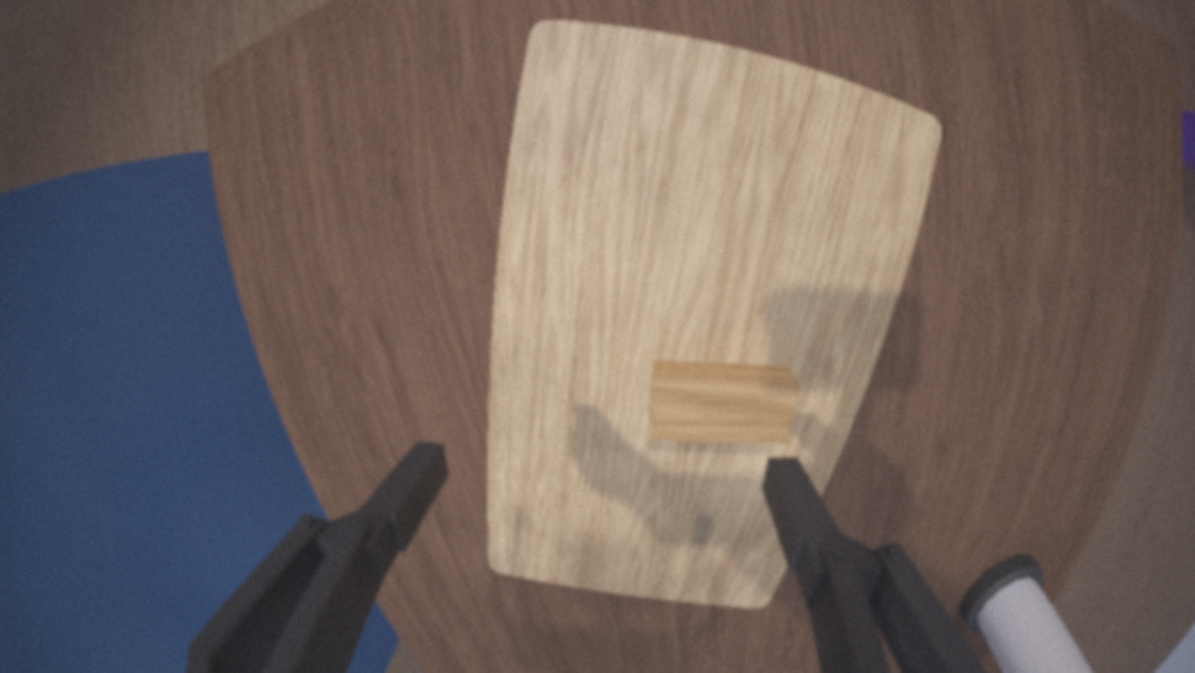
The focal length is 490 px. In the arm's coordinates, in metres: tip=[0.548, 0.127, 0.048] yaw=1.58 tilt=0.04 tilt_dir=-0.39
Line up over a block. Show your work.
Block: at (722, 401)
Where the gripper would land: (624, 335)
Offset right in the image ≈ 0.052 m
Offset up in the image ≈ -0.025 m
Image right, in the arm's axes = (cos(yaw), sin(yaw)) = (cos(1.58), sin(1.58)) = (-0.009, 1.000)
Image up, in the arm's axes = (-sin(yaw), cos(yaw)) = (-1.000, -0.009)
Move = offset right × image right + offset up × image up = 0.052 × (-0.009, 1.000) + (-0.025) × (-1.000, -0.009) = (0.025, 0.052) m
Goal = tip + move = (0.548, 0.127) + (0.025, 0.052) = (0.573, 0.179) m
Distance to move = √(0.025² + 0.052²) = 0.058 m
Lined up to begin with (within 0.02 m)? 0.058 ≥ 0.02, so no
